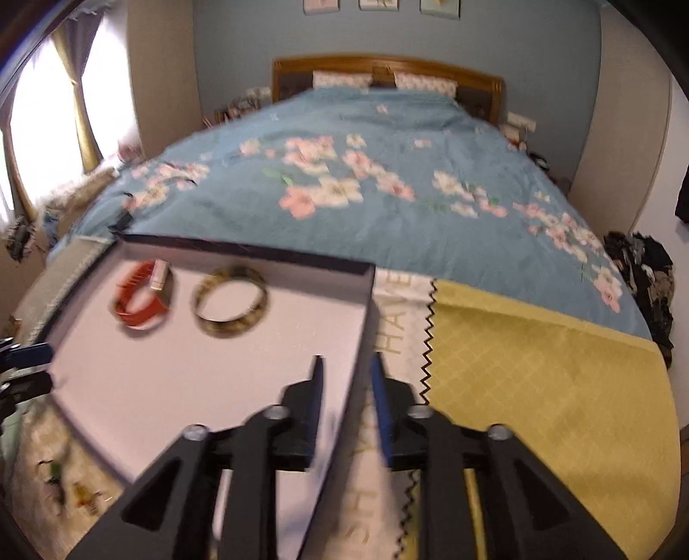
**Question:** Which one is less deep in the scene, the surface at column 169, row 146 or the surface at column 463, row 282?
(A) the surface at column 463, row 282
(B) the surface at column 169, row 146
**Answer:** A

**Question:** From this vantage point, how far off is the yellow cloth located at column 538, row 366?
(A) 6.3 cm
(B) 9.8 cm
(C) 15.3 cm
(D) 23.8 cm
**Answer:** C

**Question:** Hey, which is nearer the camera, the surface at column 344, row 206 or the surface at column 464, row 189?
(A) the surface at column 344, row 206
(B) the surface at column 464, row 189
**Answer:** A

